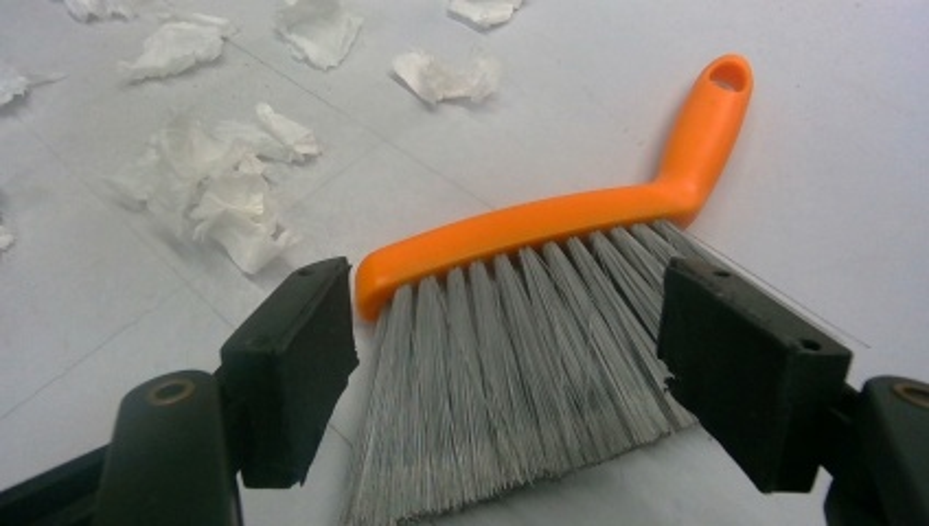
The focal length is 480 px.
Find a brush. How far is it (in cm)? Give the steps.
Position in the image: (511, 299)
Edges: (500, 211), (633, 448)
Apparent size = √((633 - 500)² + (448 - 211)²) = 272 px
Physical size ≈ 7.7 cm
Distance from the camera = focal length · physical size / apparent size = 480 · 7.7 / 272 = 13.6 cm
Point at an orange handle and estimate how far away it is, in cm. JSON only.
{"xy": [533, 224], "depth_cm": 14.9}
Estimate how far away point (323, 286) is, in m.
0.09
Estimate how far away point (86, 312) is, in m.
0.15
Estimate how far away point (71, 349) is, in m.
0.14
